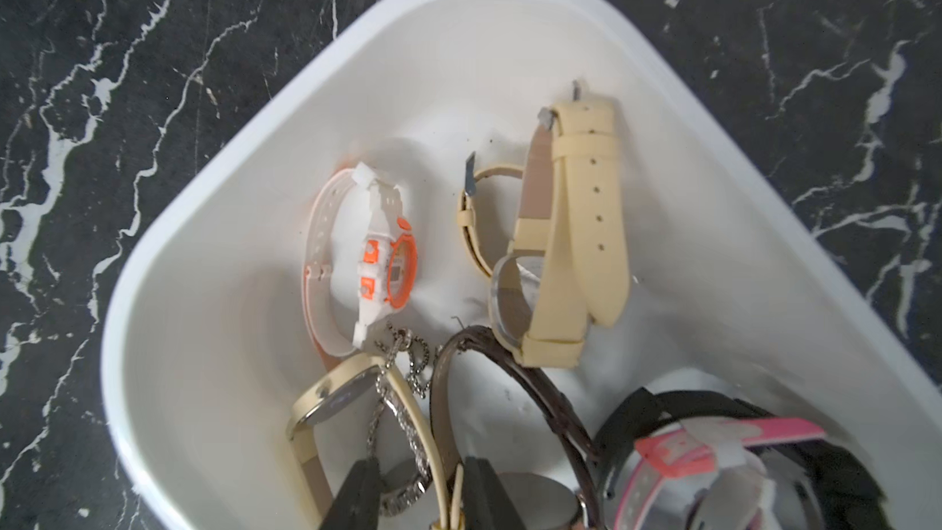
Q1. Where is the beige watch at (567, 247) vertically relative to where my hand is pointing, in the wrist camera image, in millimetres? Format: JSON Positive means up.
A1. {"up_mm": 43}

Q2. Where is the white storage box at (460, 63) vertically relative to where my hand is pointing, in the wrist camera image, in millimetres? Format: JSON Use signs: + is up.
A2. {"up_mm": 85}

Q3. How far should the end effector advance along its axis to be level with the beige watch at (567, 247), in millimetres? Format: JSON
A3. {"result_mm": 34}

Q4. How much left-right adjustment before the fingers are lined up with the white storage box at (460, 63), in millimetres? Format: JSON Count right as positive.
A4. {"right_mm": 10}

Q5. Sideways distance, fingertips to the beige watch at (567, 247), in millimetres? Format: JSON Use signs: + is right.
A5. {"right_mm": 38}

